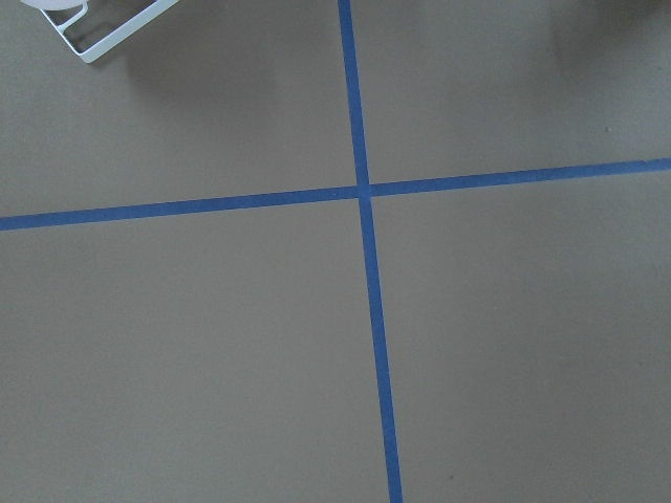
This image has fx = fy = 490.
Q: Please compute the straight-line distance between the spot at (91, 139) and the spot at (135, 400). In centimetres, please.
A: 19.9 cm
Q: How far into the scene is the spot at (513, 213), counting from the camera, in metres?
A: 0.384 m
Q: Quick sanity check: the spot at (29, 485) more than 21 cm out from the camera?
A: Yes
